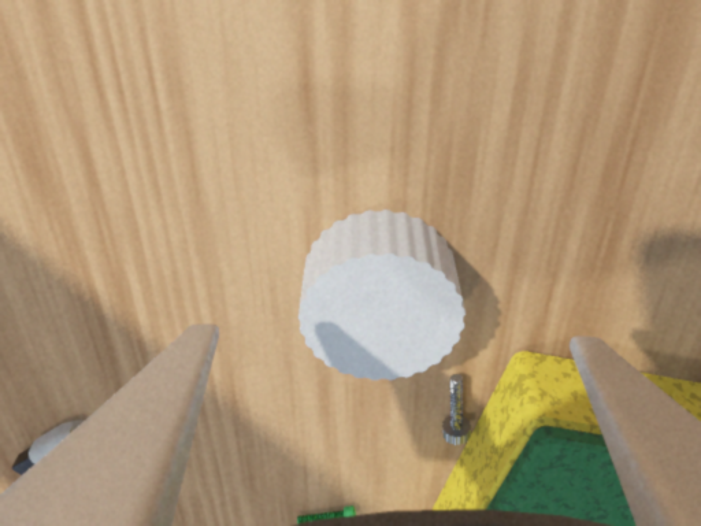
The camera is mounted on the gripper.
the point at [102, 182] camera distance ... 159 mm
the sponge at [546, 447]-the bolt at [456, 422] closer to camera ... the sponge
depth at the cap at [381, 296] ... 153 mm
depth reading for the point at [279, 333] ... 188 mm
